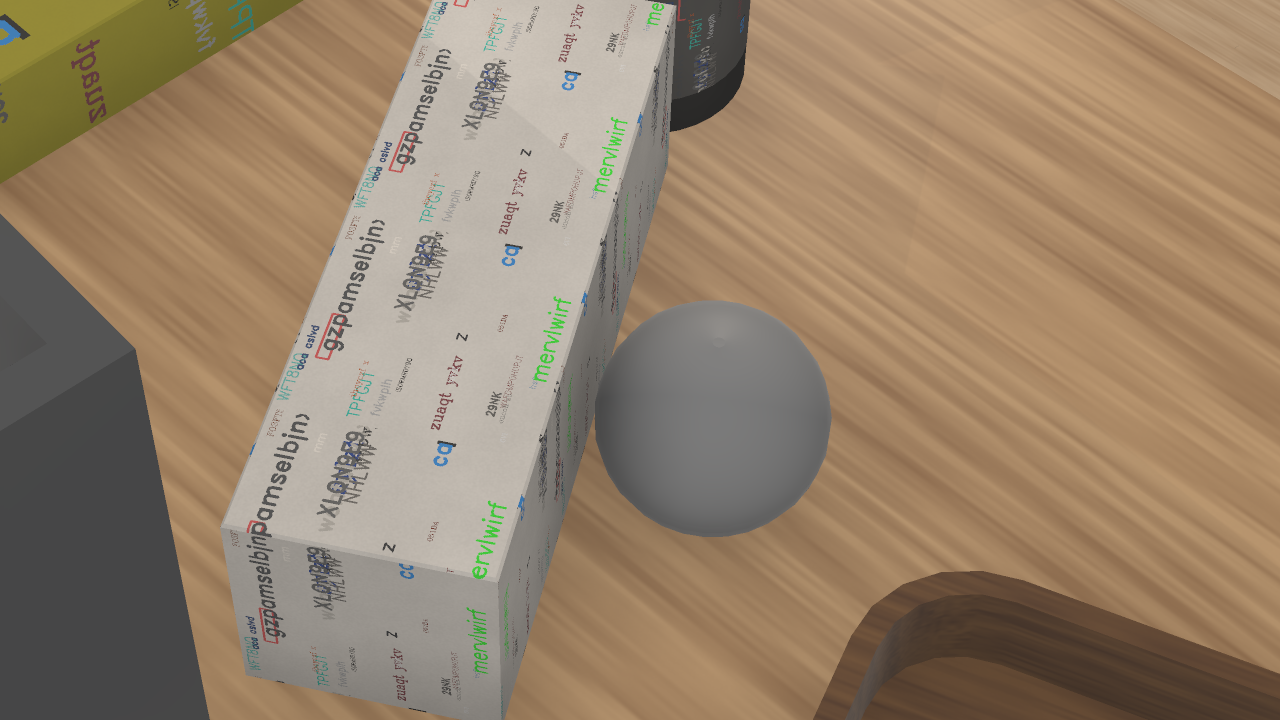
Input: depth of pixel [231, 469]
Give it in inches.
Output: around 28.6 inches
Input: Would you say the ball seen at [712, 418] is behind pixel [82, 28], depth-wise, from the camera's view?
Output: no
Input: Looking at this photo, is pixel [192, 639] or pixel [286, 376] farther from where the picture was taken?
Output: pixel [286, 376]
